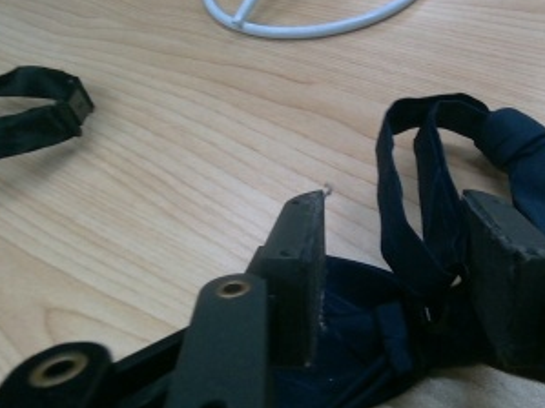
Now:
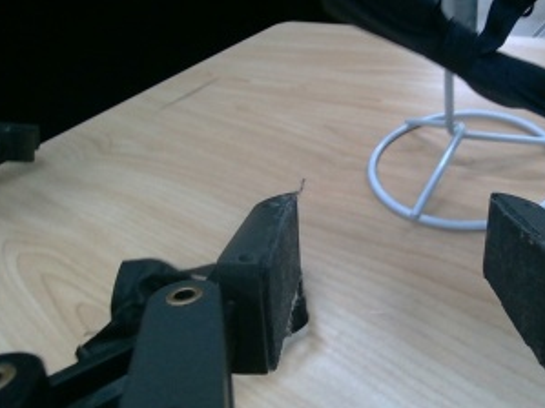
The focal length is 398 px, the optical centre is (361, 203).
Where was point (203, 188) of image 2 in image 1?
[8, 11]
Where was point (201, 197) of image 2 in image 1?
[3, 20]
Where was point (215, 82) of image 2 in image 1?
out of view
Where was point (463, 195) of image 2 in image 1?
[304, 4]
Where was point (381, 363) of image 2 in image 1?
[158, 173]
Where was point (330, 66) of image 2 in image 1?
out of view
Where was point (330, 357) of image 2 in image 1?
[104, 171]
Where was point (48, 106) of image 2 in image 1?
out of view
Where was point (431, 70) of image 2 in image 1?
out of view
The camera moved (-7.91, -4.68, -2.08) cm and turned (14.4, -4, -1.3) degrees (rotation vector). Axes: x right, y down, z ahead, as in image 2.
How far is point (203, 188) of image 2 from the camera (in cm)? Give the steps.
In image 1: (8, 11)
Lens distortion: small
Corrected for the turn = (8, 11) rotated by (-14.4, 4, 1.3) degrees = (83, 123)
Disparity in x = 83 - 203 = -120 px
Pixels from centre = 83 - 361 = -278 px
Depth = (focal length × move right - pixels from centre × move ahead) / disparity = (398 × (-7.91) - (-278) × (-2.08)) / (-120) = (-3148.18 - 578.24) / (-120) = -3726.42 / (-120) = 31.1 cm
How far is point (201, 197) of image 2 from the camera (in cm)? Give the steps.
In image 1: (3, 20)
Lens distortion: small
Corrected for the turn = (3, 20) rotated by (-14.4, 4, 1.3) degrees = (77, 131)
Disparity in x = 77 - 201 = -124 px
Pixels from centre = 77 - 361 = -284 px
Depth = (focal length × move right - pixels from centre × move ahead) / disparity = (398 × (-7.91) - (-284) × (-2.08)) / (-124) = (-3148.18 - 590.72) / (-124) = -3738.9 / (-124) = 30.2 cm
